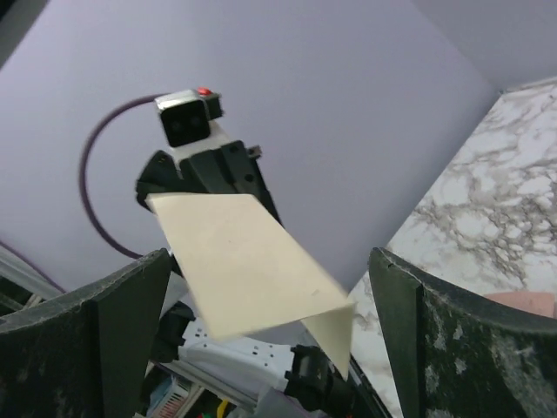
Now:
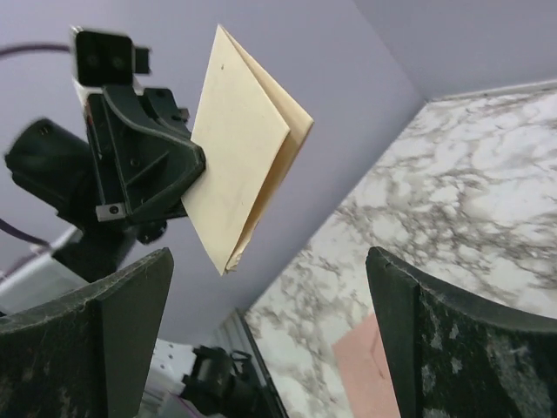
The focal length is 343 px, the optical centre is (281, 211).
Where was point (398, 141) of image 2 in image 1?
[473, 136]
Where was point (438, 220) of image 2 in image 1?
[530, 213]
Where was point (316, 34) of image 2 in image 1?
[380, 42]
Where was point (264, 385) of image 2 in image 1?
[359, 383]
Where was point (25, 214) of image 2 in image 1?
[136, 233]
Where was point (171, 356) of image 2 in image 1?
[272, 355]
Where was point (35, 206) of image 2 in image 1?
[143, 226]
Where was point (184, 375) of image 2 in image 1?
[286, 372]
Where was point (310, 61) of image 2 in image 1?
[376, 68]
